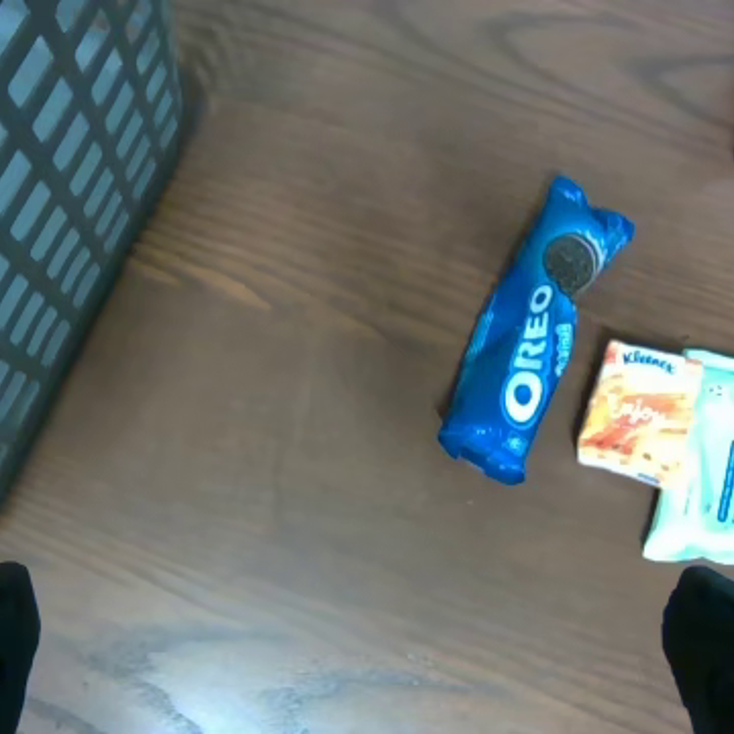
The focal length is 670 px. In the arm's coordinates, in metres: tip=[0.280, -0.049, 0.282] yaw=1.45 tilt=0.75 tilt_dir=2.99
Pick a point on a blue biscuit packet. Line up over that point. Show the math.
Blue biscuit packet: pixel (516, 355)
Going straight down, the gripper lands at: (326, 574)
Error right in the picture: about 0.106 m
Error up in the picture: about 0.122 m
Picture right, in the arm's axes = (cos(yaw), sin(yaw)) = (cos(1.45), sin(1.45)) = (0.121, 0.993)
Picture up, in the arm's axes = (-sin(yaw), cos(yaw)) = (-0.993, 0.121)
Move = error right * picture right + error up * picture up = 0.106 * (0.121, 0.993) + 0.122 * (-0.993, 0.121) = (-0.108, 0.120) m
New position = tip + move = (0.280, -0.049) + (-0.108, 0.120) = (0.172, 0.071) m
Distance to move = sqrt((-0.108)^2 + 0.120^2) = 0.161 m
Lined up before moving (within 0.02 m)? 0.161 >= 0.02, so no
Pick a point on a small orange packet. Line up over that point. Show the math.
Small orange packet: pixel (639, 418)
Going straight down, the gripper lands at: (326, 574)
Error right in the picture: about 0.172 m
Error up in the picture: about 0.085 m
Picture right, in the arm's axes = (cos(yaw), sin(yaw)) = (cos(1.45), sin(1.45)) = (0.121, 0.993)
Picture up, in the arm's axes = (-sin(yaw), cos(yaw)) = (-0.993, 0.121)
Move = error right * picture right + error up * picture up = 0.172 * (0.121, 0.993) + 0.085 * (-0.993, 0.121) = (-0.064, 0.181) m
New position = tip + move = (0.280, -0.049) + (-0.064, 0.181) = (0.216, 0.132) m
Distance to move = sqrt((-0.064)^2 + 0.181^2) = 0.192 m
Lined up before moving (within 0.02 m)? 0.192 >= 0.02, so no
